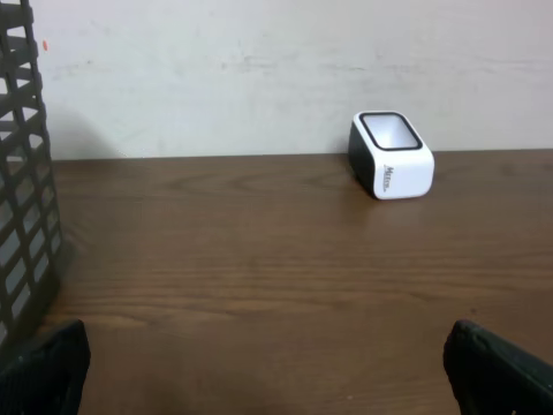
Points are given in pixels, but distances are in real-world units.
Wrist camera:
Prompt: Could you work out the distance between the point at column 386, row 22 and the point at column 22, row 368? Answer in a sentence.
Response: Taking depth into account, the point at column 386, row 22 and the point at column 22, row 368 are 62.0cm apart.

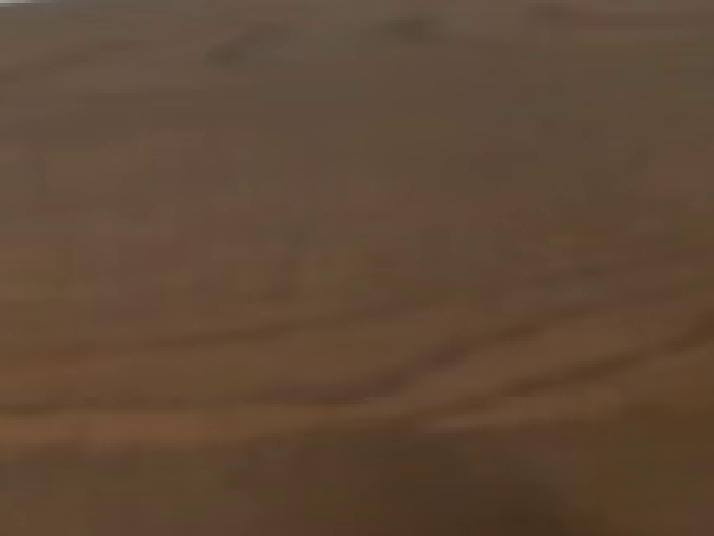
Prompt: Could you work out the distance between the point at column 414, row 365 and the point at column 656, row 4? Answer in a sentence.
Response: Taking depth into account, the point at column 414, row 365 and the point at column 656, row 4 are 29.3cm apart.

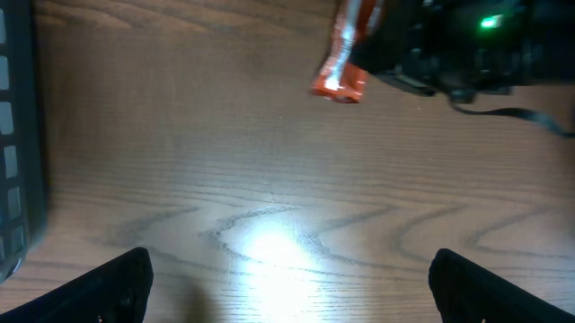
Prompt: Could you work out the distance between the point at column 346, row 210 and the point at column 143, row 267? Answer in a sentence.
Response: Taking depth into account, the point at column 346, row 210 and the point at column 143, row 267 are 26.3cm apart.

